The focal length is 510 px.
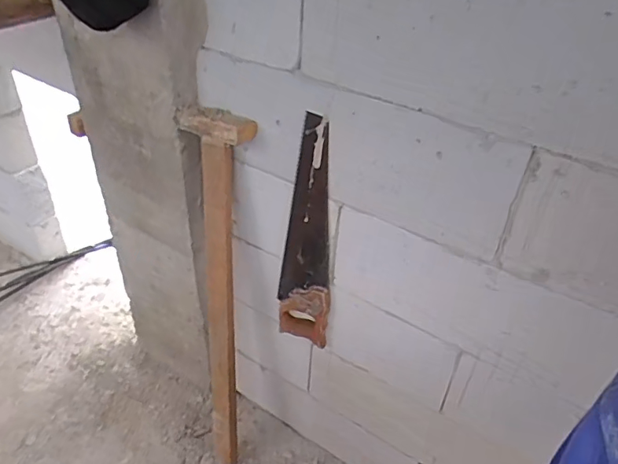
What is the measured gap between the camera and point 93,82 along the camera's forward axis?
101.1 centimetres

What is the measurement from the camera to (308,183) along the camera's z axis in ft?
2.966

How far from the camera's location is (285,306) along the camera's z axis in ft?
3.599

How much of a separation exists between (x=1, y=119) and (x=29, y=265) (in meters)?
0.544

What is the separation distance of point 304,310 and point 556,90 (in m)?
0.649

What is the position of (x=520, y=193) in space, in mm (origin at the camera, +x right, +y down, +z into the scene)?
(283, -51, 679)

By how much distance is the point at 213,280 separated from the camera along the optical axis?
1093mm

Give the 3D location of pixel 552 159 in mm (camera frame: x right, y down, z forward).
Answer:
(303, -91, 634)

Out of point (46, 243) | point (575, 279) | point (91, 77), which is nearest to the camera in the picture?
point (575, 279)

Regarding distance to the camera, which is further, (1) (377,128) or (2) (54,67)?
(2) (54,67)

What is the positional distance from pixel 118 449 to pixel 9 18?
1.054 metres

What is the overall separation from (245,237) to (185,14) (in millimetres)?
453

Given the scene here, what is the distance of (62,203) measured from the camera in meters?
1.797

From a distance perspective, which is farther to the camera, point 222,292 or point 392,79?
point 222,292

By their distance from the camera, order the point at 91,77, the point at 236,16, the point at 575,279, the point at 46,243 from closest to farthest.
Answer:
the point at 575,279
the point at 236,16
the point at 91,77
the point at 46,243

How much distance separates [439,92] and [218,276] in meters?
0.596

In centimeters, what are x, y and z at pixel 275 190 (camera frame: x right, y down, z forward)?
(-6.3, -7.8, 96.6)

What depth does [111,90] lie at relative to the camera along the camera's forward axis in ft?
3.271

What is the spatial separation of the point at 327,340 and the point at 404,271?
11.37 inches

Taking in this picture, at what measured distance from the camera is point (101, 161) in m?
1.165

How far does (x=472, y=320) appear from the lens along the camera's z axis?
853 millimetres

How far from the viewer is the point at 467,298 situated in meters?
0.834

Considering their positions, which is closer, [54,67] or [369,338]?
[369,338]
